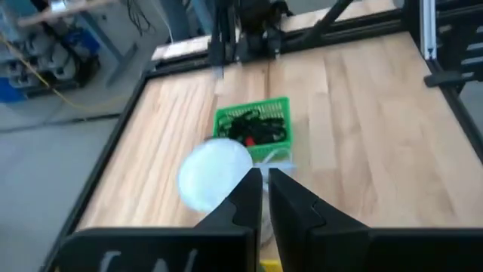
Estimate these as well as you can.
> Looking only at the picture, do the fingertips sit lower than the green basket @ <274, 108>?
yes
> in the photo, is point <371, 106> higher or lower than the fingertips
higher
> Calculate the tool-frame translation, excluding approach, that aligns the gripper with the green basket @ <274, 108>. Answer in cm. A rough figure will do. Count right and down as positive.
[5, 6]
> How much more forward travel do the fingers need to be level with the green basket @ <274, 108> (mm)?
392
